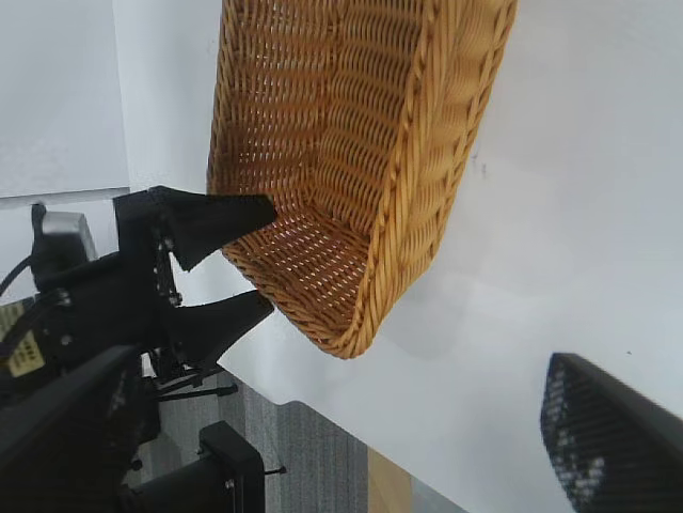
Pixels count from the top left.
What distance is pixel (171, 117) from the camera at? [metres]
About 0.595 metres.
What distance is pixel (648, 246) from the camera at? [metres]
About 0.253 metres.
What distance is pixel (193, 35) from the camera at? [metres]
About 0.540 metres.
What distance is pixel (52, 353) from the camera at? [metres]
About 0.266 metres.
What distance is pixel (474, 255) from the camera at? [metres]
About 0.324 metres.
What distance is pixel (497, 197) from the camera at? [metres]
About 0.308 metres.
